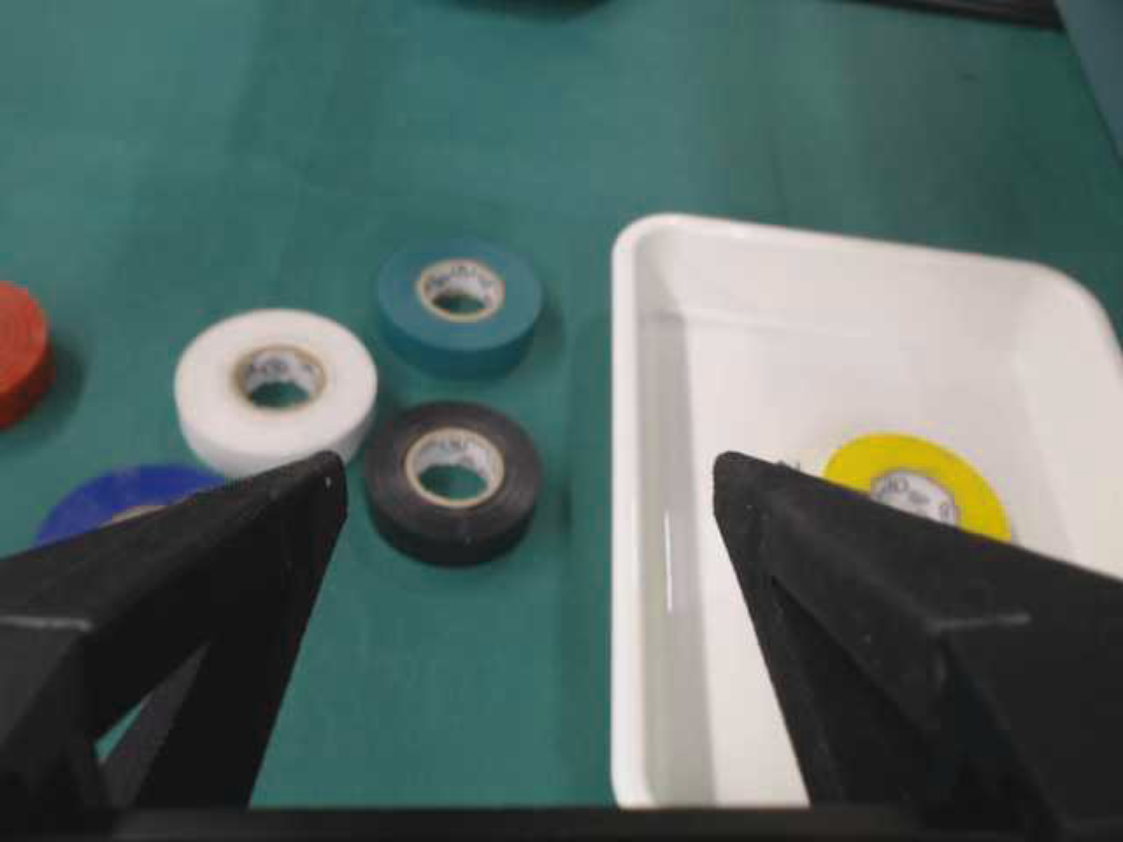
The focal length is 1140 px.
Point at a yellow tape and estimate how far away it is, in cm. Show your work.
Pixel: (874, 465)
Edges: (841, 448), (998, 503)
Span in the image = sqrt((998 - 841)^2 + (503 - 448)^2) = 166 px
True span: about 6.5 cm
Distance = focal length * true span / span in the image = 1140 * 6.5 / 166 = 44.6 cm
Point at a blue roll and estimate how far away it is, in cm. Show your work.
Pixel: (458, 299)
Edges: (379, 307), (541, 307)
Span in the image = 541 - 379 = 162 px
True span: about 6.6 cm
Distance = focal length * true span / span in the image = 1140 * 6.6 / 162 = 46.4 cm
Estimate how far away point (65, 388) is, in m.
0.435
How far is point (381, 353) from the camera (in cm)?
46.8
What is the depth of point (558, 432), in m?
0.457
